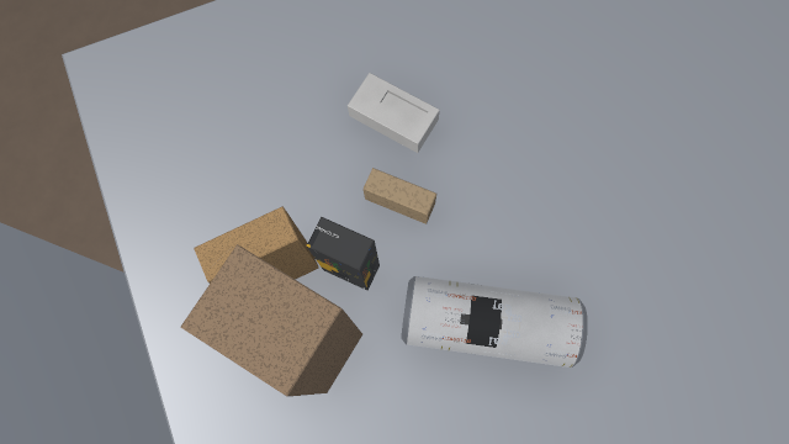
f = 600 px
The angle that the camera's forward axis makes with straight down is 15°.
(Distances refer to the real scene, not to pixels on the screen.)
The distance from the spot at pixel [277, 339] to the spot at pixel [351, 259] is 0.10 meters.
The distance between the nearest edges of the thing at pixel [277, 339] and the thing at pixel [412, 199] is 0.10 meters.
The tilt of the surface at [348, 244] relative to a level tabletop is 0°.
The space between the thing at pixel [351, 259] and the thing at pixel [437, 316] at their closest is 0.03 meters.
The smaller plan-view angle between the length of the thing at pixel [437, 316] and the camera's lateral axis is 8°.
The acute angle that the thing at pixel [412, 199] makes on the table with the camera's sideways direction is 23°.
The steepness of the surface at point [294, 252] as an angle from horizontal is 90°.
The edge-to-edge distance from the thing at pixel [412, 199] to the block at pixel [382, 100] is 0.04 meters.
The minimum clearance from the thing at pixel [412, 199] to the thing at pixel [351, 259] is 0.05 meters.
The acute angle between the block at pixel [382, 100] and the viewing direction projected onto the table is 56°.
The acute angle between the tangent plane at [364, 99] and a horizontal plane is 0°.
